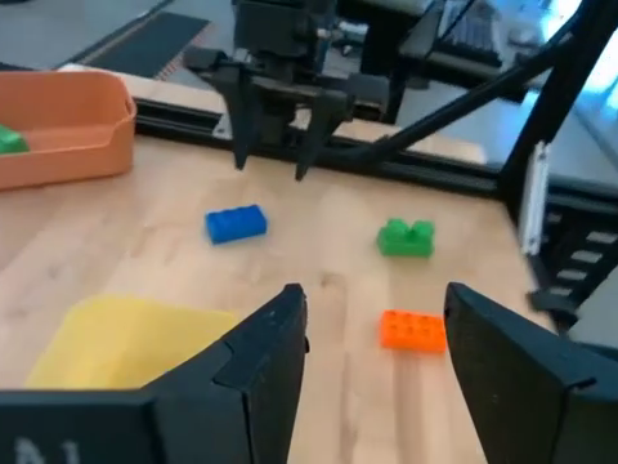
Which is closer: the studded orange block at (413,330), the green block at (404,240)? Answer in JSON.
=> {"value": "studded orange block"}
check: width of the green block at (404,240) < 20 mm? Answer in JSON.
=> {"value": false}
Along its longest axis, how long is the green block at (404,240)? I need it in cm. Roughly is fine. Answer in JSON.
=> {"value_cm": 6}
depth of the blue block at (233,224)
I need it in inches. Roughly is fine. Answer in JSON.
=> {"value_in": 18}
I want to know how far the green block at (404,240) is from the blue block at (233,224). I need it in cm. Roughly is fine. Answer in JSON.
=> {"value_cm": 20}
